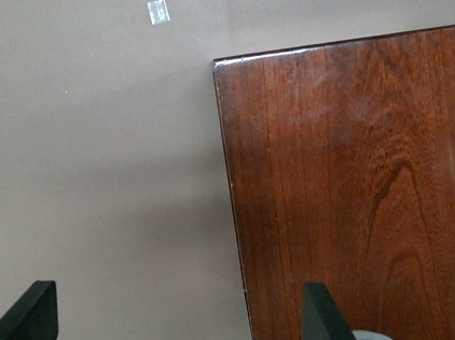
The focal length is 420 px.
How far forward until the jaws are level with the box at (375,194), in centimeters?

21.4 cm.

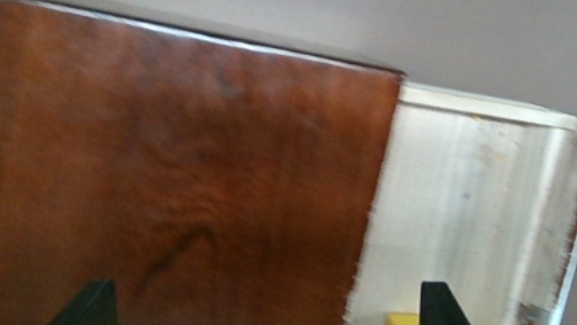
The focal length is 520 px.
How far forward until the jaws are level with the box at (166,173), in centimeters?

13.9 cm.

